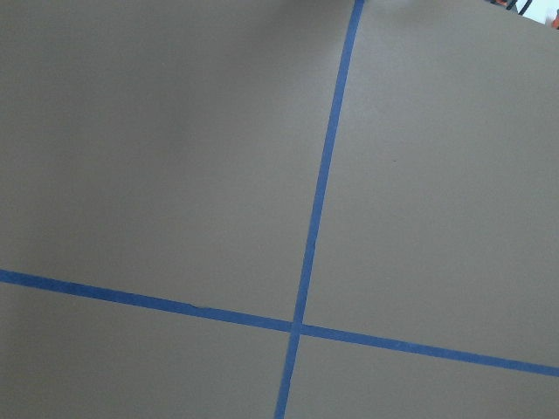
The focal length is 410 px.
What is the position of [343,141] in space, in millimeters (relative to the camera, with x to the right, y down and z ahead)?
(65, -72, 415)

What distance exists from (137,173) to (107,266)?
86 millimetres

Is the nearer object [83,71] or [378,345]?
[83,71]

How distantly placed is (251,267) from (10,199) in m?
0.213

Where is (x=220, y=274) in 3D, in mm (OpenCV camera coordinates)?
(-55, 58, 376)

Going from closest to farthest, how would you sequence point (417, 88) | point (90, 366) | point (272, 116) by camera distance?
point (90, 366)
point (272, 116)
point (417, 88)

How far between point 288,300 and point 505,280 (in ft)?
0.811

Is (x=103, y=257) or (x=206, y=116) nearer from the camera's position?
(x=103, y=257)

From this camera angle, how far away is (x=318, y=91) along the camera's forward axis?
1.353ft

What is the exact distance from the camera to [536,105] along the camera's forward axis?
1.560 ft

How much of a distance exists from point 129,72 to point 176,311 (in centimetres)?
22.2

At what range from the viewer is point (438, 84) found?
446 mm

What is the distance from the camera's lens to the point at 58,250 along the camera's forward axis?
0.346 metres

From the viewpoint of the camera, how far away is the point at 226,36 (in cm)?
39.4

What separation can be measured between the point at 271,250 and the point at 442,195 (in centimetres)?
19.7

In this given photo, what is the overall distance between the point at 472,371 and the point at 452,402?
39 millimetres

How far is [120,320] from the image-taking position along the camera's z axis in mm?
353

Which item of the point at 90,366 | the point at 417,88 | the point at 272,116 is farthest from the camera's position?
the point at 417,88

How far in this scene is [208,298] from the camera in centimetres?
37.2

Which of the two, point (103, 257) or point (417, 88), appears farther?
point (417, 88)

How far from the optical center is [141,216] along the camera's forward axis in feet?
1.193

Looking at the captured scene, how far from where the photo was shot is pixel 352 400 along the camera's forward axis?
396 millimetres

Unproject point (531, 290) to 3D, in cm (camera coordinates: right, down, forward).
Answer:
(28.2, 8.8, 45.4)
